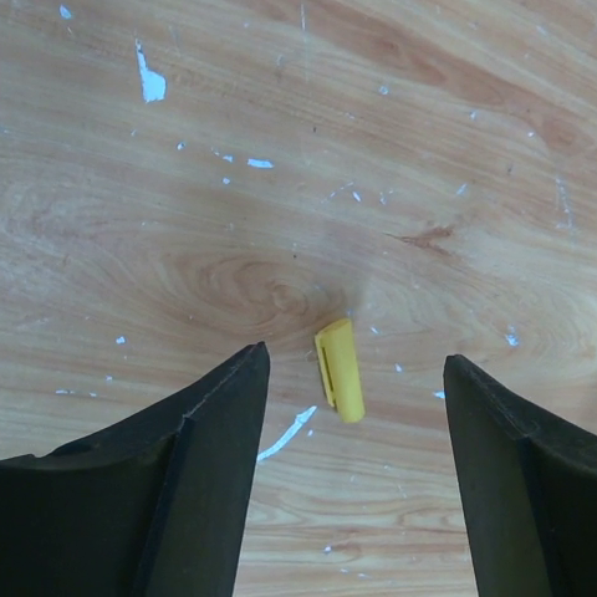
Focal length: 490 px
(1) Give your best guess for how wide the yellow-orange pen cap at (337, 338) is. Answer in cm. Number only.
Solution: 1.4
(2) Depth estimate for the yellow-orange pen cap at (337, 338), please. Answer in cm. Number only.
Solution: 18.6
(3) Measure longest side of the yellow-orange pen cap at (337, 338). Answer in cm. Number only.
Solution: 3.8
